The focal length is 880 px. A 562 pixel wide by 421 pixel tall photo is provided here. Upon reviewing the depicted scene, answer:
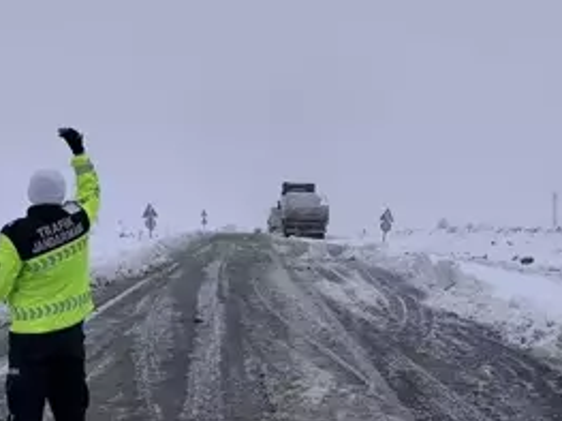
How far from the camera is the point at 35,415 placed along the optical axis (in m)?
5.23

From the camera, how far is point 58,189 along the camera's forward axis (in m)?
5.57

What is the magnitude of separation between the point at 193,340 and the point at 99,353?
3.85 feet

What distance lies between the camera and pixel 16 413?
5244mm

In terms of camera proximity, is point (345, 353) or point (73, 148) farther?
point (345, 353)

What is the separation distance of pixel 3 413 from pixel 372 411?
9.89 feet

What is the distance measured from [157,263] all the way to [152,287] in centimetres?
563

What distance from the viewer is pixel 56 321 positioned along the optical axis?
5352 millimetres

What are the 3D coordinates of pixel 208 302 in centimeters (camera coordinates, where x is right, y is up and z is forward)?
(-110, -142, 1348)

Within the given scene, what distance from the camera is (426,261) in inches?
744

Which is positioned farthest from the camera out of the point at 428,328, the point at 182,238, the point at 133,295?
the point at 182,238

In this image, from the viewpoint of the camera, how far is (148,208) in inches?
1482

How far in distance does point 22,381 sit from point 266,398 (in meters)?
2.75

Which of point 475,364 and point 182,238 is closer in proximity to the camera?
point 475,364

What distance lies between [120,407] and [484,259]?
1980 cm

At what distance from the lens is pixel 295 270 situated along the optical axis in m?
18.6

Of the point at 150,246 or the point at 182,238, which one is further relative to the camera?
the point at 182,238

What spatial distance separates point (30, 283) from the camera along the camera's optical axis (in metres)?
5.32

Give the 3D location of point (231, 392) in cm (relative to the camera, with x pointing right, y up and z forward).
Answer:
(-43, -162, 780)

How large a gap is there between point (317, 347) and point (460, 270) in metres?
7.88

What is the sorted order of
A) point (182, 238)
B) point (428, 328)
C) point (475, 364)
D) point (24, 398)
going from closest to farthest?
point (24, 398) → point (475, 364) → point (428, 328) → point (182, 238)

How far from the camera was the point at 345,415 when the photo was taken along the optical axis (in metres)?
7.02

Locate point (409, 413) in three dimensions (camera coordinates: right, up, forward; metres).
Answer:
(1.04, -1.66, 7.10)
